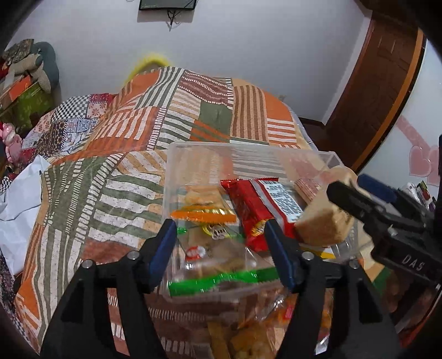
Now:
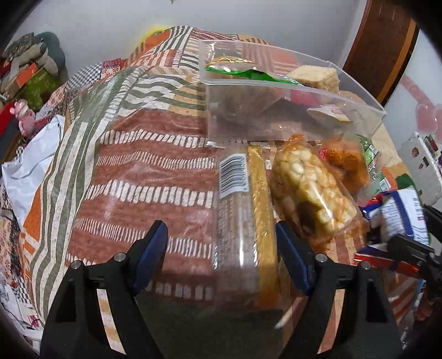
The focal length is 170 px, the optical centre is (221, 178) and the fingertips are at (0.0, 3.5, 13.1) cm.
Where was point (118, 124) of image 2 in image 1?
[90, 252]
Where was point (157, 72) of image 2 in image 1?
[129, 164]
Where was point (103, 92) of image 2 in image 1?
[71, 193]
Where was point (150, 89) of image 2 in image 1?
[119, 201]
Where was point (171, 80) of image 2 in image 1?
[142, 188]
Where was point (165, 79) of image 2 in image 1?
[135, 188]
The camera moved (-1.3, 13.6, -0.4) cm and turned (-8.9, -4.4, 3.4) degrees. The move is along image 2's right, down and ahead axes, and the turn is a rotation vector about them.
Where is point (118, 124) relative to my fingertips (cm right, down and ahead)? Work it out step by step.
Same point in image 1: (90, 252)
Lens distortion: too large to triangulate
Depth ≈ 17.0 cm
Right of the camera ≈ -12.4 cm
Down from the camera ≈ -6.6 cm
From the fingertips = (right, down, depth) - fingertips = (-12.4, -6.6, 17.0) - (0.0, 3.5, 13.1) = (-12.4, -10.1, 3.9) cm
If I closed now, would that point be between the fingertips? no
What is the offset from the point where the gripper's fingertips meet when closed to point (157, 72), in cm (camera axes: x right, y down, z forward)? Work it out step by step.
Same point in image 1: (129, 164)
Lens distortion: too large to triangulate
Depth ≈ 23.7 cm
Right of the camera ≈ -11.0 cm
Down from the camera ≈ -18.4 cm
From the fingertips = (right, down, depth) - fingertips = (-11.0, -18.4, 23.7) - (0.0, 3.5, 13.1) = (-11.0, -21.9, 10.6) cm
If I closed now, would that point be between the fingertips? no
